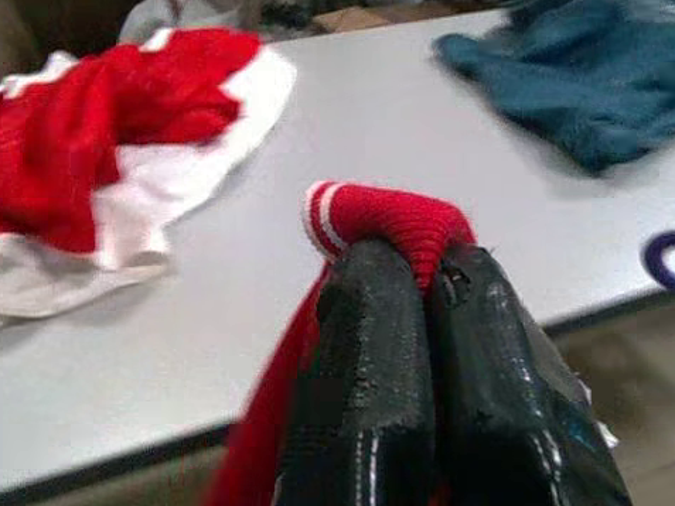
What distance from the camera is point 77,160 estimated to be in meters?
0.326

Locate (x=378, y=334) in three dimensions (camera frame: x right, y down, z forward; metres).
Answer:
(0.005, 0.009, 0.066)

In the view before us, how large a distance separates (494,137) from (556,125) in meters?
0.055

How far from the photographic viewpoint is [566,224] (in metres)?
0.365

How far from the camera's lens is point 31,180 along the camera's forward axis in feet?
1.055

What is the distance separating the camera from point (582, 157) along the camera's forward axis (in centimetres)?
41.3

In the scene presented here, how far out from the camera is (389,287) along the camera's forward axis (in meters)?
0.072

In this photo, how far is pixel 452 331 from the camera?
68 mm

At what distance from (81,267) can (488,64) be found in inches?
17.19

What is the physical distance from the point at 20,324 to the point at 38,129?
0.364ft

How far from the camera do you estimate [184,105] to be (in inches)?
18.99

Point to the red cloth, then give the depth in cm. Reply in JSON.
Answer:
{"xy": [379, 219], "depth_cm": 8.9}

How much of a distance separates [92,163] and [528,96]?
0.372 m

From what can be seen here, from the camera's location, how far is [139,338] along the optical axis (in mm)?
309

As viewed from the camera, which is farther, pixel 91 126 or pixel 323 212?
pixel 91 126

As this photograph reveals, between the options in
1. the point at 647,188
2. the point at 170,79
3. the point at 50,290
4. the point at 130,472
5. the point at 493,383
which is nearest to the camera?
the point at 493,383

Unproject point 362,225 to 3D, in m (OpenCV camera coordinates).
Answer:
(0.004, -0.004, 0.091)

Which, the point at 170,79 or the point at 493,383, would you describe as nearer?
the point at 493,383
